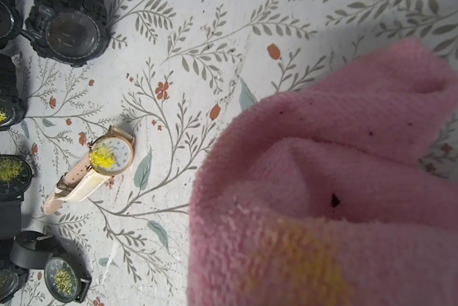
Suppose the lens faces south horizontally: is the cream-strap watch more to the east or west of the image centre? east
If I flick the cream-strap watch sideways toward whichever left-or-right border of the image is farthest, does it go left or right? right
